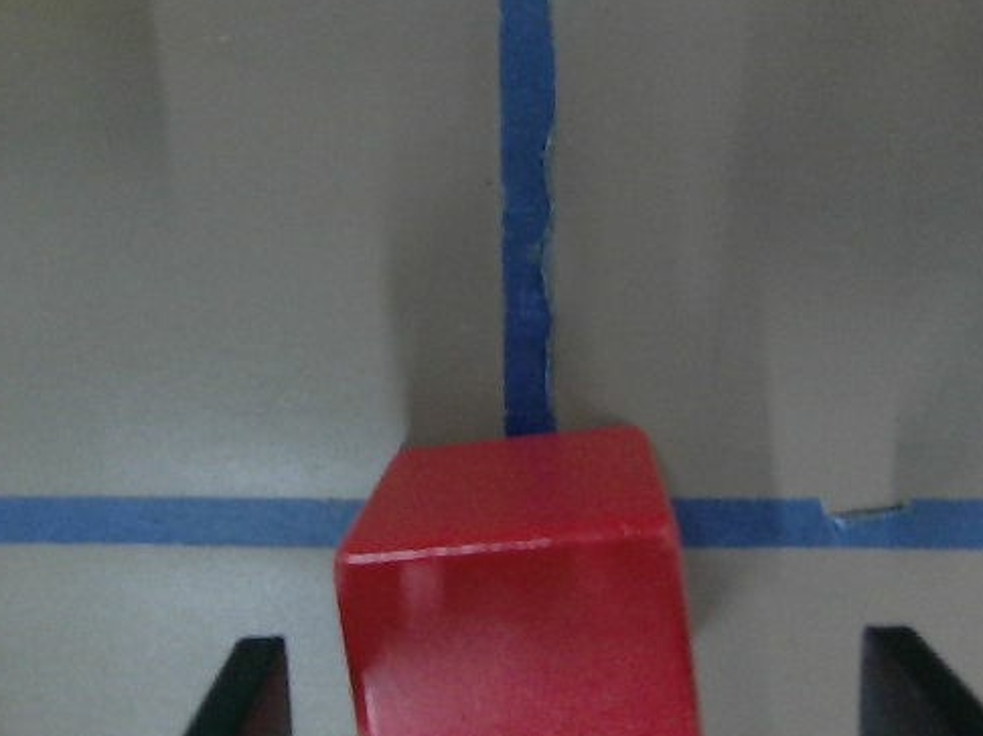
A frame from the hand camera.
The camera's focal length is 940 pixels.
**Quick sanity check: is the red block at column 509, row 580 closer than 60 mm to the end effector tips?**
Yes.

